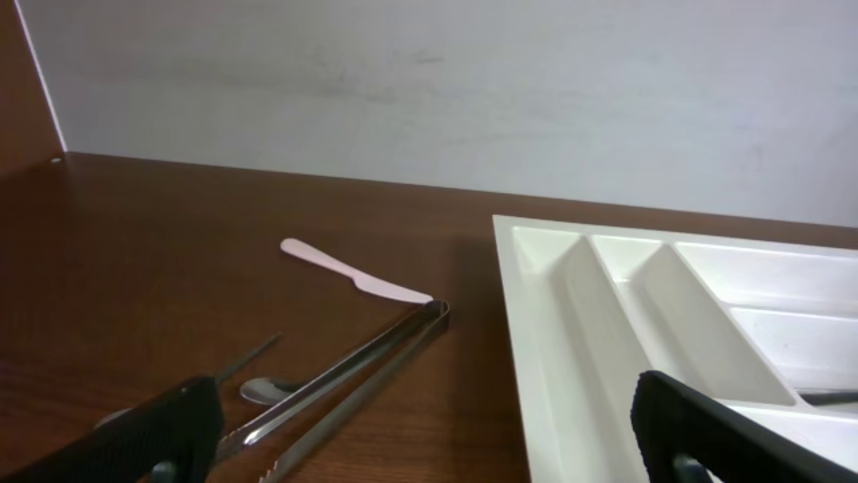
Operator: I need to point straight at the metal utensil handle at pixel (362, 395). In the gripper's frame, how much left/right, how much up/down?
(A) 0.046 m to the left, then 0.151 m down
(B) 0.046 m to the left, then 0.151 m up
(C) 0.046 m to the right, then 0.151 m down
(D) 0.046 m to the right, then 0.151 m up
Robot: (A)
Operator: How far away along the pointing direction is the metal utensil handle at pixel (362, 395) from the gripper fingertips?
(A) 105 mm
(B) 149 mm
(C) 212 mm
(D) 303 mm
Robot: (B)
